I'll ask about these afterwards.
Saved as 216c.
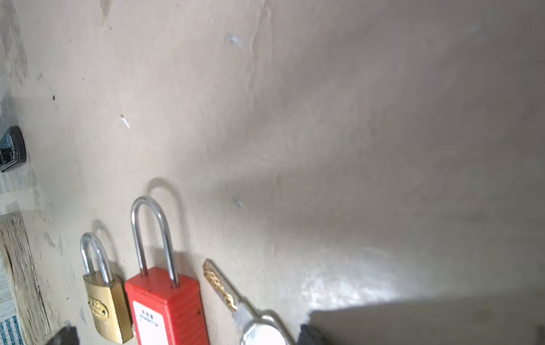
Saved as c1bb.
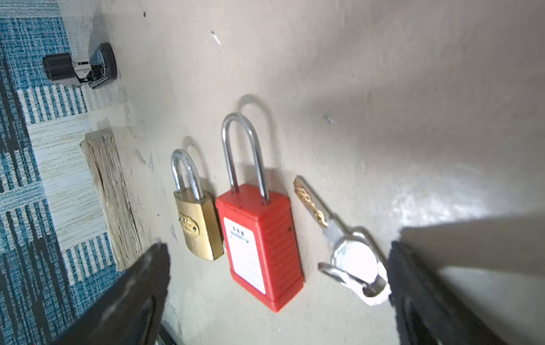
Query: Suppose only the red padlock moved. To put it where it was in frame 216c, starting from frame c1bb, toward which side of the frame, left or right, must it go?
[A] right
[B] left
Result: B
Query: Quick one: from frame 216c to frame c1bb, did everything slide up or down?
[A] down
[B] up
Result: B
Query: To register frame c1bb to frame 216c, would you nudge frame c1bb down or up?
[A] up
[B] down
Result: B
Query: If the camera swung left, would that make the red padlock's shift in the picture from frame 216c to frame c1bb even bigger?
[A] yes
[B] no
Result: A
